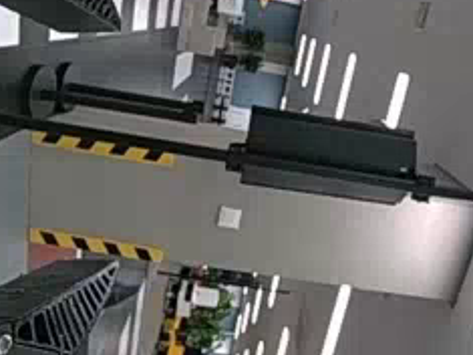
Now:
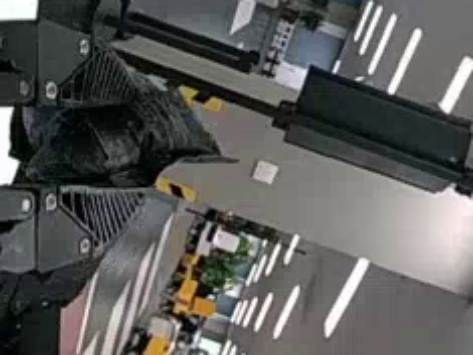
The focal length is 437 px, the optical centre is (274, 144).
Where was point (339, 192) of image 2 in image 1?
[305, 223]
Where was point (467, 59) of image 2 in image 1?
[402, 75]
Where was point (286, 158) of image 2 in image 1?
[247, 199]
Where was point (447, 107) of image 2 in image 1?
[392, 123]
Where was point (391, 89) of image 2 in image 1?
[338, 115]
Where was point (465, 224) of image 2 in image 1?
[431, 231]
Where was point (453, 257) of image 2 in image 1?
[427, 265]
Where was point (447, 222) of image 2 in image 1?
[415, 233]
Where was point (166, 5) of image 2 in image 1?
[103, 71]
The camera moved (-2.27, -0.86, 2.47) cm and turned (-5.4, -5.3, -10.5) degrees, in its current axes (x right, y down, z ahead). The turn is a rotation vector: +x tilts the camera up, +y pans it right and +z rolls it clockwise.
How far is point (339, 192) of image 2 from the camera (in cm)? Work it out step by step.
Match in image 1: (305, 223)
Lens distortion: small
Without the rotation = (305, 223) rotated by (5.4, 5.3, 10.5) degrees = (334, 190)
Parallax in x = 334 - 339 = -5 px, too small to triangulate
Estimated depth ≈ 252.6 cm
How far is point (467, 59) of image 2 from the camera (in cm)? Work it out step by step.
Match in image 1: (402, 75)
Lens distortion: small
Without the rotation = (402, 75) rotated by (5.4, 5.3, 10.5) degrees = (465, 59)
Parallax in x = 465 - 467 = -2 px, too small to triangulate
Estimated depth ≈ 406.8 cm
